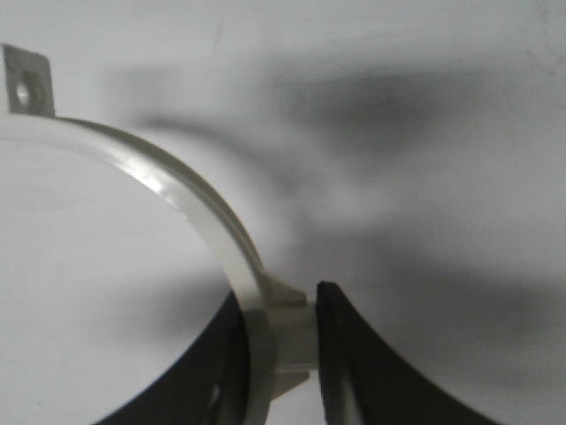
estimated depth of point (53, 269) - 6 in
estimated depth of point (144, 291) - 6 in
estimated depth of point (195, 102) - 6 in
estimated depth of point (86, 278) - 6 in
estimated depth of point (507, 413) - 7 in
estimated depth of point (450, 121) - 6 in
